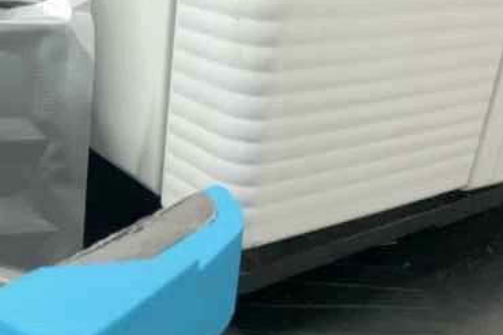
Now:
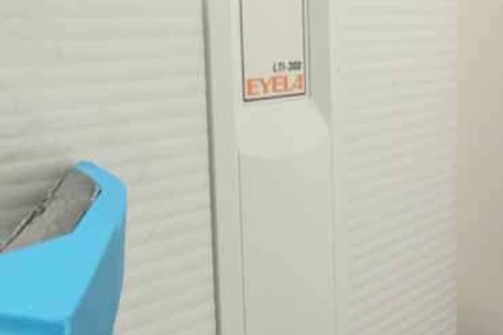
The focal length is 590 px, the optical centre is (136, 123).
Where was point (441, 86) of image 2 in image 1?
out of view
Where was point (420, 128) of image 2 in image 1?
out of view
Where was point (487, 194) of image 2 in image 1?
out of view
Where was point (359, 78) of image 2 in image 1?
out of view
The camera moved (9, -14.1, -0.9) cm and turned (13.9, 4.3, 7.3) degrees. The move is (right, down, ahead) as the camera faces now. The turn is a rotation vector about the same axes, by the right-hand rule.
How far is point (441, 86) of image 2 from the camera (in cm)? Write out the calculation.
Match in image 1: out of view, so can't triangulate
Depth ~ 27.5 cm
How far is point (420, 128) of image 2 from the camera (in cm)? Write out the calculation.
Match in image 1: out of view, so can't triangulate
Depth ~ 26.7 cm
